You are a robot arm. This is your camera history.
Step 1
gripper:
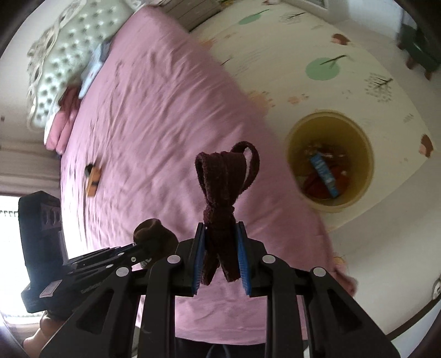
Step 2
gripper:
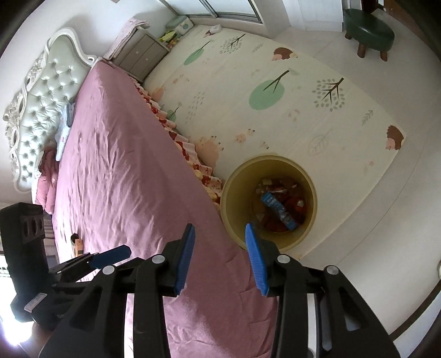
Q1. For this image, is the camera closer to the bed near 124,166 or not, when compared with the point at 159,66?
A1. Yep.

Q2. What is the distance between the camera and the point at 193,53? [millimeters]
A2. Roughly 1039 mm.

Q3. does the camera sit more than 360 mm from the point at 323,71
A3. Yep.

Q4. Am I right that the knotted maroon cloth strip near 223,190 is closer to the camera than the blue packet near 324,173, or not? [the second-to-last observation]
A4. Yep.

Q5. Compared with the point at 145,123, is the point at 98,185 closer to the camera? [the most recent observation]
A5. Yep.

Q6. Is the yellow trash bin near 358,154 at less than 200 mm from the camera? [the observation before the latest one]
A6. Nope.

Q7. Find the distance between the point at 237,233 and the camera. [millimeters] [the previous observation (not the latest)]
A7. Roughly 100 mm.

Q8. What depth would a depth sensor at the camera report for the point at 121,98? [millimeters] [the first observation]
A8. Roughly 467 mm.

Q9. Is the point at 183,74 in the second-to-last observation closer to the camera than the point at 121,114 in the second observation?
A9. Yep.

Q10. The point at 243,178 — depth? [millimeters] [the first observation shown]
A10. Roughly 111 mm.

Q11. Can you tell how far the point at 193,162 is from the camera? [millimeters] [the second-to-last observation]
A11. Roughly 284 mm.

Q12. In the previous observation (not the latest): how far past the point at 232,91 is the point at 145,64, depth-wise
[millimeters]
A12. Roughly 115 mm.

